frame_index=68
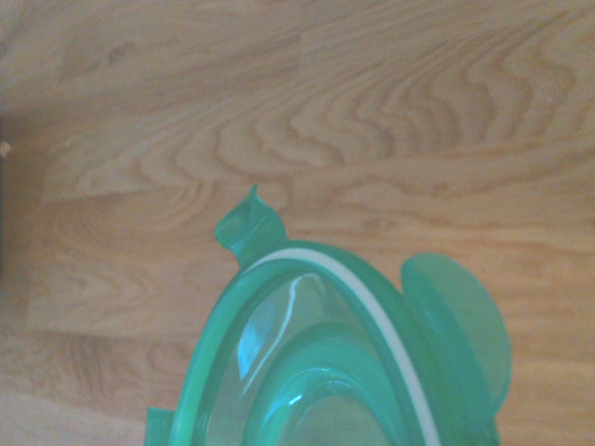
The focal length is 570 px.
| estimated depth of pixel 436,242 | 0.24 meters |
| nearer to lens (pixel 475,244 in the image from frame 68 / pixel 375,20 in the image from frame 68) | pixel 475,244 in the image from frame 68 |
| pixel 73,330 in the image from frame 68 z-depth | 0.39 meters |
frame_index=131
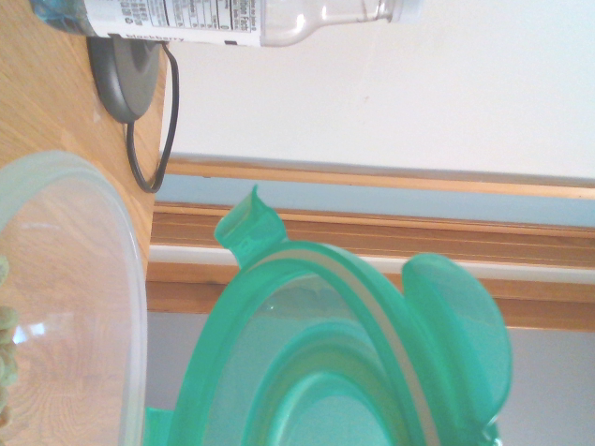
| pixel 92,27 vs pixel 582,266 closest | pixel 92,27 |
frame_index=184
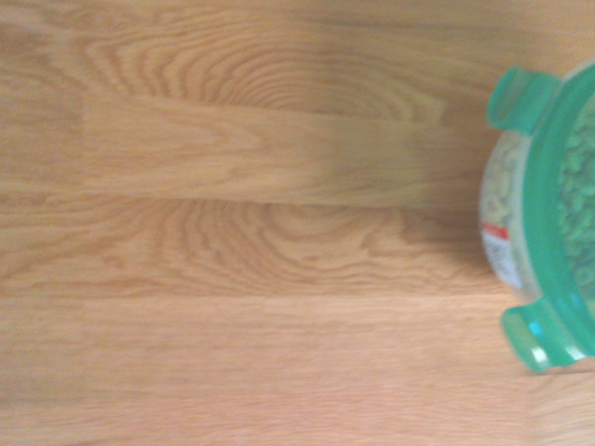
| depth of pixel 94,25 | 0.26 meters |
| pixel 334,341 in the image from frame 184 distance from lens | 0.30 meters |
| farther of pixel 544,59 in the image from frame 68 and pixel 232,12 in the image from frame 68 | pixel 232,12 in the image from frame 68 |
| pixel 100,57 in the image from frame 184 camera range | 0.26 meters |
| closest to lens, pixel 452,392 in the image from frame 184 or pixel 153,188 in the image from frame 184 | pixel 153,188 in the image from frame 184 |
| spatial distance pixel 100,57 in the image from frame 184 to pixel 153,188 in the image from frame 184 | 0.06 meters |
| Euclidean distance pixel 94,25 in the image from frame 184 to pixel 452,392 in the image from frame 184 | 0.26 meters |
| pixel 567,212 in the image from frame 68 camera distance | 0.21 meters |
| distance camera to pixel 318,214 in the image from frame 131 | 1.76 meters |
